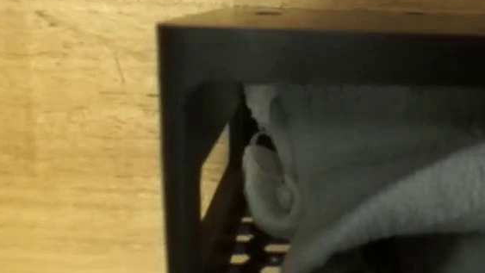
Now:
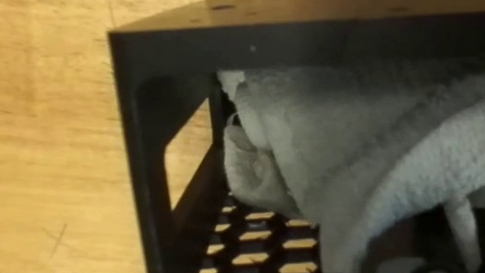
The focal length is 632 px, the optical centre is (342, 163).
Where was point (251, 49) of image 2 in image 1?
moved
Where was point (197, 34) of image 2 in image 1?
moved
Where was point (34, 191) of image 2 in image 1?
[37, 256]
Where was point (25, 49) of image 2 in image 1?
[25, 105]
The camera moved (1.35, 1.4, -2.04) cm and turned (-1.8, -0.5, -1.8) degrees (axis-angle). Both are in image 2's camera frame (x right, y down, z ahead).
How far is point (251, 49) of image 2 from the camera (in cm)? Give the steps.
In image 1: it moved, so can't triangulate
Depth ≈ 13.9 cm
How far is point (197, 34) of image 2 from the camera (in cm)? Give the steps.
In image 1: it moved, so can't triangulate
Depth ≈ 13.7 cm
